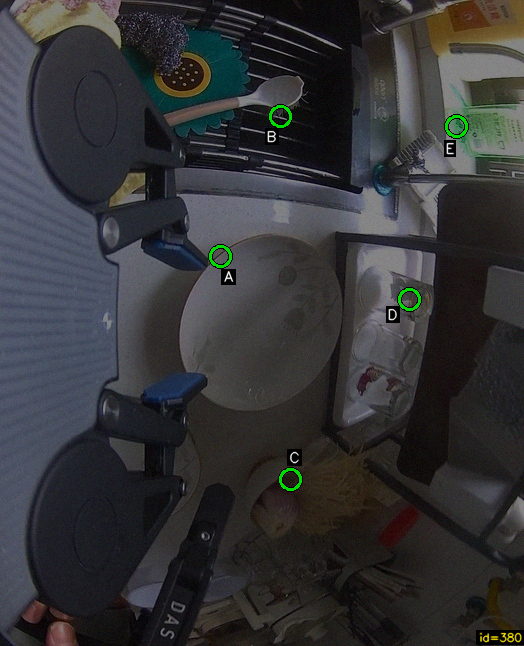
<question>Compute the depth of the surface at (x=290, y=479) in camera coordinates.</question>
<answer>33.4 centimetres</answer>
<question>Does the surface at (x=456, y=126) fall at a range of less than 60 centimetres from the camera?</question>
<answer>yep</answer>
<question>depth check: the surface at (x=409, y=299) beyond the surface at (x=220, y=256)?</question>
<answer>yep</answer>
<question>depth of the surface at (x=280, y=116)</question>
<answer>34.0 centimetres</answer>
